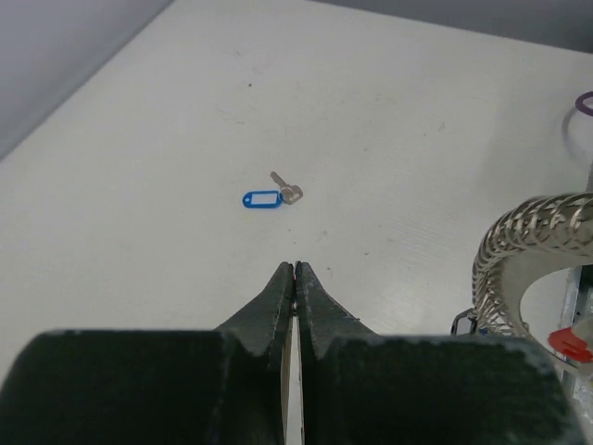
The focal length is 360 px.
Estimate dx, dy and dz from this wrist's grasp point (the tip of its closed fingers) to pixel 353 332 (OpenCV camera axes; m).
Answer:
(0.012, 0.005, -0.071)

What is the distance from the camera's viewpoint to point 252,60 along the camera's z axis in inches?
21.95

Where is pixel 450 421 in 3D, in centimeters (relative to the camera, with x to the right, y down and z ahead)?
(1.3, 1.6, 3.0)

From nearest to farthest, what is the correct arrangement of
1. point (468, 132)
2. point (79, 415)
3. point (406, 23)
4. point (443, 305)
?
point (79, 415) → point (443, 305) → point (468, 132) → point (406, 23)

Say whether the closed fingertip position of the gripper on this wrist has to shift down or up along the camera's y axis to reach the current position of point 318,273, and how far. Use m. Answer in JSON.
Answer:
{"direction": "down", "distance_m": 0.031}

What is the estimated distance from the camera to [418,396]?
0.101 ft

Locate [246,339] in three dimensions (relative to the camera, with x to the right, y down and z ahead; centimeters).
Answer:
(-1.0, 2.2, 7.2)

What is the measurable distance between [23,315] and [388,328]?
38.4 centimetres

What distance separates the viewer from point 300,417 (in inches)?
2.58

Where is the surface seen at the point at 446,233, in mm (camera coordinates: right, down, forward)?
(158, 7, 383)

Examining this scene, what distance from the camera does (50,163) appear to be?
0.496 m

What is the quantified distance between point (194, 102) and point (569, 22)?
557 millimetres

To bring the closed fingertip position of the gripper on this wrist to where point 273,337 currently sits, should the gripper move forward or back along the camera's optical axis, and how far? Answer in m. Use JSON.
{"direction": "back", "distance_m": 0.076}

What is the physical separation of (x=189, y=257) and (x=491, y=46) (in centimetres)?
50.8

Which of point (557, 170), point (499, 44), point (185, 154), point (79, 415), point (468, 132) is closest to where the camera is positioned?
point (79, 415)

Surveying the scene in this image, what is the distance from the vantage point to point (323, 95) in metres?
0.502

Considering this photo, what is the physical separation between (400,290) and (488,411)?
1.122 ft

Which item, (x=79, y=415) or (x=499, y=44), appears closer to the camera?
(x=79, y=415)

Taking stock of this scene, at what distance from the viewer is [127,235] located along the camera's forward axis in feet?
1.389

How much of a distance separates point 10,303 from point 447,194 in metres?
0.498

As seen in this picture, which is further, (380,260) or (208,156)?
(208,156)

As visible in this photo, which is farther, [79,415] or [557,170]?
[557,170]

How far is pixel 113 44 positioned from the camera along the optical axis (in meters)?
0.613

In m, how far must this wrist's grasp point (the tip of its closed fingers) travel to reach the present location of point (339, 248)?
0.242

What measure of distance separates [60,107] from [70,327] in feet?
1.193

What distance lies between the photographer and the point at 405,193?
16.21 inches

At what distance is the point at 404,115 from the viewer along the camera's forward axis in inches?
18.49
